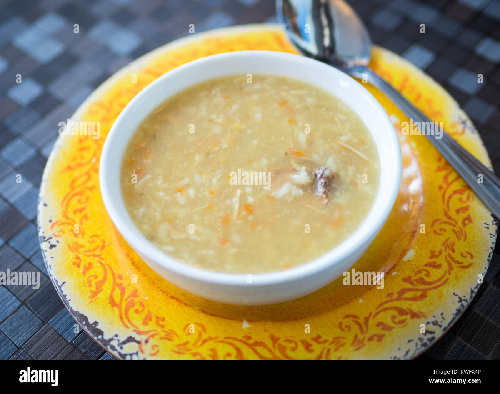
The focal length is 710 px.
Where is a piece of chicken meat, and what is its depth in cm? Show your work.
Location: (323, 182)
Edge pixels: (323, 201), (325, 167)
Size in the image = sqrt((325 - 323)^2 + (201 - 167)^2) = 34 px
Real size: about 1.6 cm
Distance = focal length * real size / size in the image = 710 * 1.6 / 34 = 33.4 cm
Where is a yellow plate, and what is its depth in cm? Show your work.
Location: (293, 329)
Edge pixels: (41, 238), (493, 245)
Size in the image = sqrt((493 - 41)^2 + (245 - 238)^2) = 452 px
Real size: about 21.2 cm
Distance = focal length * real size / size in the image = 710 * 21.2 / 452 = 33.3 cm
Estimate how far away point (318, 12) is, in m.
0.432
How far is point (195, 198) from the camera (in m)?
0.331
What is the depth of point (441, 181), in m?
0.357
